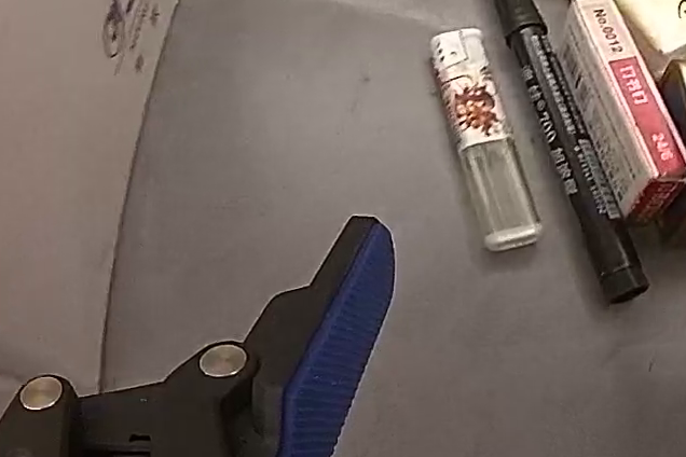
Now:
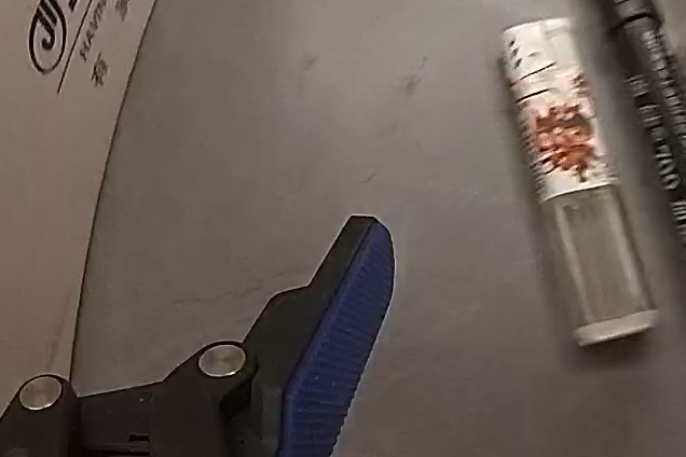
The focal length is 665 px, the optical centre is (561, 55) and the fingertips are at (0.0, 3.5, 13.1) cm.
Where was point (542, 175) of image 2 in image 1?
[459, 133]
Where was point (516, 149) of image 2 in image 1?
[440, 117]
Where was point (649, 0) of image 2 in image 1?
[538, 16]
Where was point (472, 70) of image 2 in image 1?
[410, 65]
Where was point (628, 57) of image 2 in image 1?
[520, 54]
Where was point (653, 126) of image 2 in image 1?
[537, 100]
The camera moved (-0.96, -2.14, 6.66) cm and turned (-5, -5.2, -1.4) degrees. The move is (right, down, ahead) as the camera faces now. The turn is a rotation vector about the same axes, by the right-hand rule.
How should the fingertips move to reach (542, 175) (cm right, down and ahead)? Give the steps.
In image 1: (459, 133)
Lens distortion: small
Without the rotation = (459, 133) rotated by (5, 5.2, 1.4) degrees = (519, 72)
Parallax in y = 72 − 175 = -103 px
Pixels from centre = 72 − 55 = 17 px
Depth = (focal length × move down − pixels from centre × move ahead) ÷ parallax = (665 × (-2.14) − 17 × 6.66) ÷ (-103) = (-1423.1 − 113.22) ÷ (-103) = -1536.32 ÷ (-103) = 14.9 cm
Right of the camera = (x − centre x) × depth ÷ focal length = (542 − 561) × 14.9 ÷ 665 = -0.4 cm
Down from the camera = (y − centre y) × depth ÷ focal length = (175 − 55) × 14.9 ÷ 665 = 2.7 cm
Offset = (right, down, depth) − fingertips = (-0.4, 2.7, 14.9) − (0.0, 3.5, 13.1) = (-0.4, -0.8, 1.8) cm
Would the fingertips close on that exact spot? no
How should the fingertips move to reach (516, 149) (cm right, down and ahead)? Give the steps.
In image 1: (440, 117)
Lens distortion: small
Without the rotation = (440, 117) rotated by (5, 5.2, 1.4) degrees = (501, 56)
Parallax in y = 56 − 149 = -93 px
Pixels from centre = 56 − 55 = 1 px
Depth = (focal length × move down − pixels from centre × move ahead) ÷ parallax = (665 × (-2.14) − 1 × 6.66) ÷ (-93) = (-1423.1 − 6.66) ÷ (-93) = -1429.76 ÷ (-93) = 15.4 cm
Right of the camera = (x − centre x) × depth ÷ focal length = (516 − 561) × 15.4 ÷ 665 = -1.0 cm
Down from the camera = (y − centre y) × depth ÷ focal length = (149 − 55) × 15.4 ÷ 665 = 2.2 cm
Offset = (right, down, depth) − fingertips = (-1.0, 2.2, 15.4) − (0.0, 3.5, 13.1) = (-1.0, -1.3, 2.3) cm
Would the fingertips close on that exact spot? no
